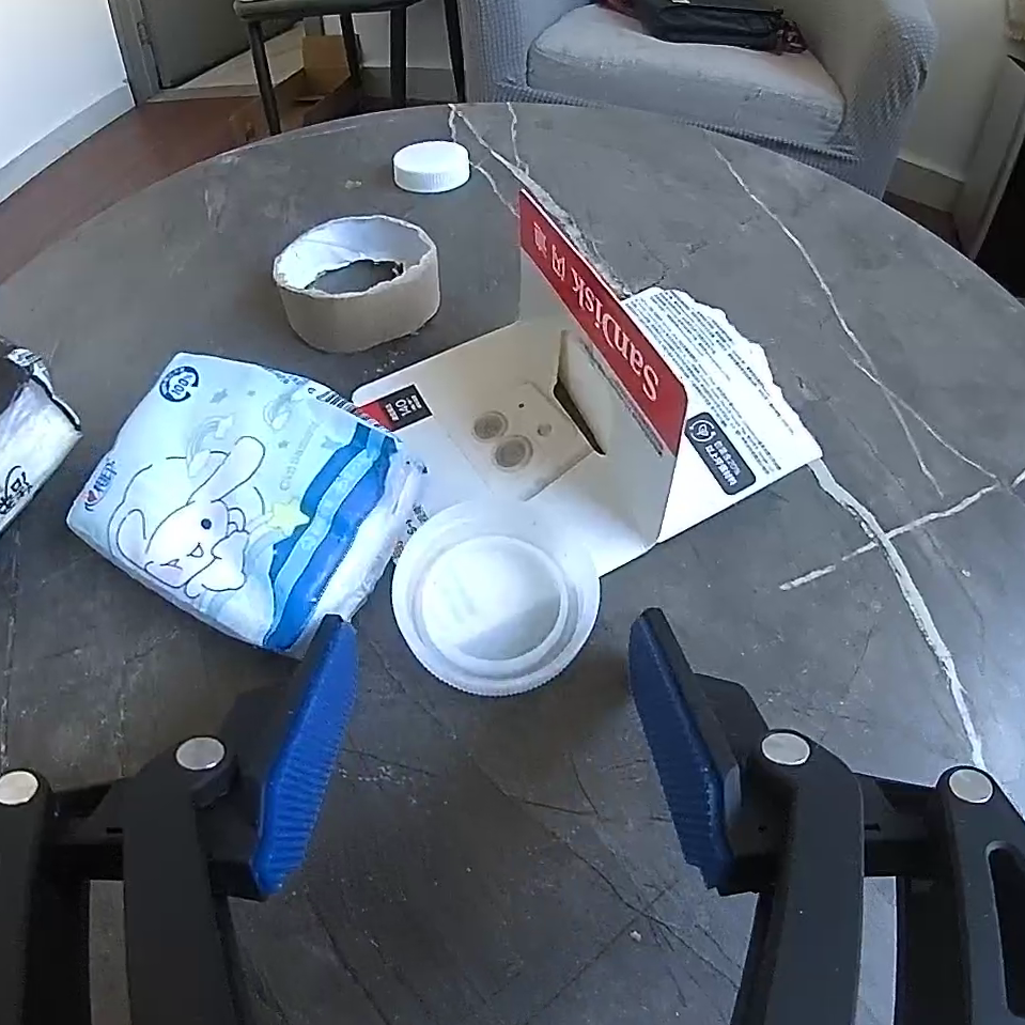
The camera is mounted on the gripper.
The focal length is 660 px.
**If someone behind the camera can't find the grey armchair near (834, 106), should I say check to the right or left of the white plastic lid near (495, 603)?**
right

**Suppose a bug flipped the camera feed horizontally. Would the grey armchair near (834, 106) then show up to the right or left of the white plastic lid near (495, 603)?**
left

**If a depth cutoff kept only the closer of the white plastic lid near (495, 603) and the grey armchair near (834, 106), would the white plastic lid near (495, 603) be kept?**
yes

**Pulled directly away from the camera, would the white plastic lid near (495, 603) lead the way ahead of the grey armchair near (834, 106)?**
no

